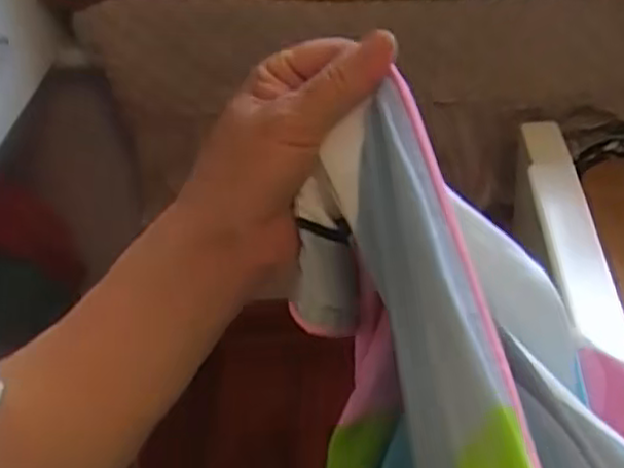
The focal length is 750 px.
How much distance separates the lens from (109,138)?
3.489ft

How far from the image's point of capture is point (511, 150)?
1007mm

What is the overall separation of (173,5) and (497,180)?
0.50 m

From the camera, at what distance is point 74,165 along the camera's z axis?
1.10 metres

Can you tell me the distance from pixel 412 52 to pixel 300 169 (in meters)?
0.63

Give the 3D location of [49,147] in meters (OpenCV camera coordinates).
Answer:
(-0.373, -0.124, 1.085)

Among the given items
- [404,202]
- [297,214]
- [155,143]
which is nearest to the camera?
[404,202]

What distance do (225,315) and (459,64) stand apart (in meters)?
0.65

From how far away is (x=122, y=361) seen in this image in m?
0.37

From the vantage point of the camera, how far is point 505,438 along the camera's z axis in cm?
20.7

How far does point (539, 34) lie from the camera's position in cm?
88.3

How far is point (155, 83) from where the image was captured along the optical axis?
1.00 meters

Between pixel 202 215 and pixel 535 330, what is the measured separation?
17.5cm

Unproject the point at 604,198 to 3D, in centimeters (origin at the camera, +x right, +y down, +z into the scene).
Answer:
(38.1, -4.6, 94.9)

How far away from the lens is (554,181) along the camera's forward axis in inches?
34.75

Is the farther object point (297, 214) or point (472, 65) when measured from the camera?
point (472, 65)

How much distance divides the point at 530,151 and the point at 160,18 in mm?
493

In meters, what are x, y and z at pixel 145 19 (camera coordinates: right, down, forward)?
(-0.209, -0.270, 0.938)

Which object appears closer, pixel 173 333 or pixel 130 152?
pixel 173 333

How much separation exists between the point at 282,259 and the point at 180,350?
0.222 ft

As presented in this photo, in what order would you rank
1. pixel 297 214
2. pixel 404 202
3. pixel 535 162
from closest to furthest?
pixel 404 202 → pixel 297 214 → pixel 535 162

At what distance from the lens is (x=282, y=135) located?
319mm

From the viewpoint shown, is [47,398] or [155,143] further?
[155,143]
